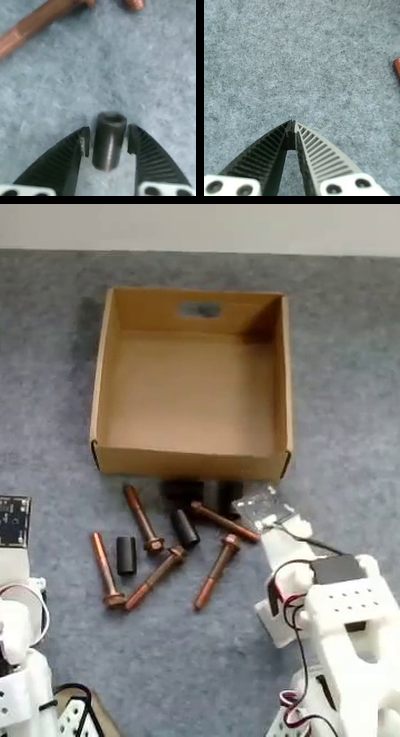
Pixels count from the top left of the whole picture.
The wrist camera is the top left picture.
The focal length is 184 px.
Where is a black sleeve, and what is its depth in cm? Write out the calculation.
Position in the image: (109, 141)
Edge pixels: (104, 170), (113, 111)
Span in pixels = sqrt((113 - 104)**2 + (170 - 111)**2) = 60 px
Physical span ~ 3.7 cm
Depth = focal length * physical span / span in pixels = 184 * 3.7 / 60 = 11.3 cm
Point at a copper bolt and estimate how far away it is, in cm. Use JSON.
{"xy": [32, 23], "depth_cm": 8.8}
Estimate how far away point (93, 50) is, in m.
0.098
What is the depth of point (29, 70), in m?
0.103
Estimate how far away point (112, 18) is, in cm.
9.1
